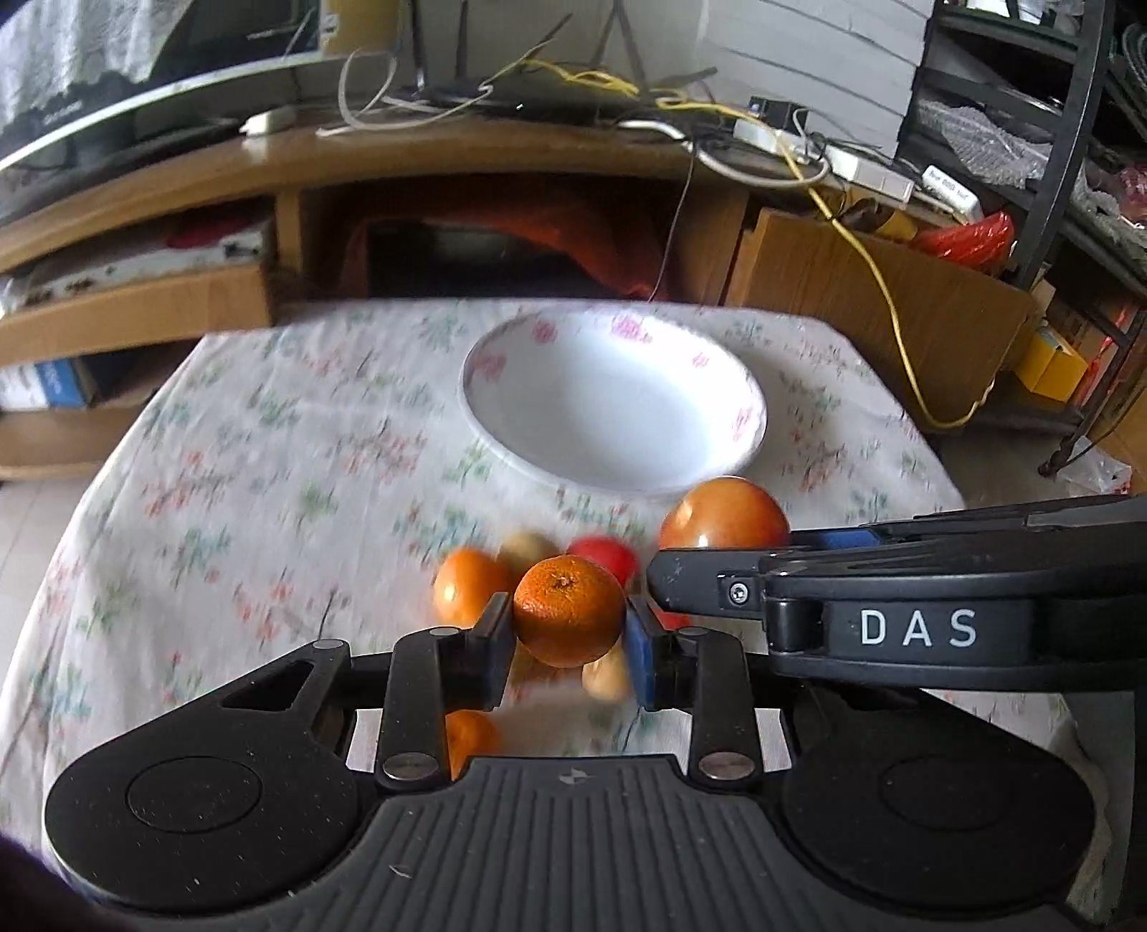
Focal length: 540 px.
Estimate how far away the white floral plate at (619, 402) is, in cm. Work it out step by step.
Actual size ≈ 18.0 cm
Edges: (459, 393), (765, 409)
Size in pixels = sqrt((765 - 459)^2 + (409 - 393)^2) = 306 px
Distance = focal length * actual size / size in pixels = 540 * 18.0 / 306 = 31.8 cm
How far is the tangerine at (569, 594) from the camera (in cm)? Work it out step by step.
Actual size ≈ 3.1 cm
Edges: (569, 555), (569, 667)
Size in pixels = 667 - 555 = 112 px
Distance = focal length * actual size / size in pixels = 540 * 3.1 / 112 = 14.9 cm
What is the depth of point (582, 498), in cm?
29.1
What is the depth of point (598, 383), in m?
0.355
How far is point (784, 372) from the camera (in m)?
0.398
